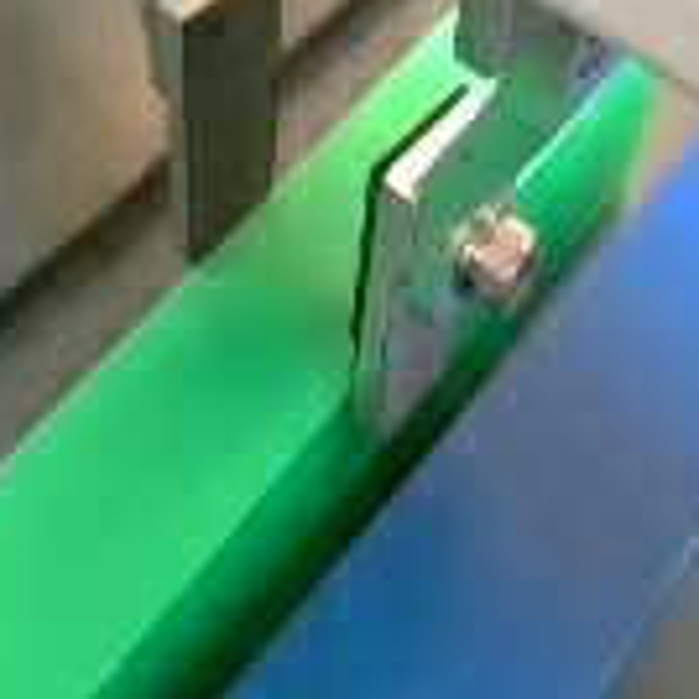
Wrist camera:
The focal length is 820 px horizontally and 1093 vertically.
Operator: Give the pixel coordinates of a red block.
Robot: The camera can't see the red block from here.
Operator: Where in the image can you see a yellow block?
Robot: I'd need a view that shows the yellow block, and this one doesn't.
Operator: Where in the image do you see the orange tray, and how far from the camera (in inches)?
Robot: I can't spot any orange tray.
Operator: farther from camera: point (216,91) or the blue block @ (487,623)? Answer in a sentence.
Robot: Checking point (216,91) against the blue block @ (487,623), the farther from the camera turns out to be point (216,91).
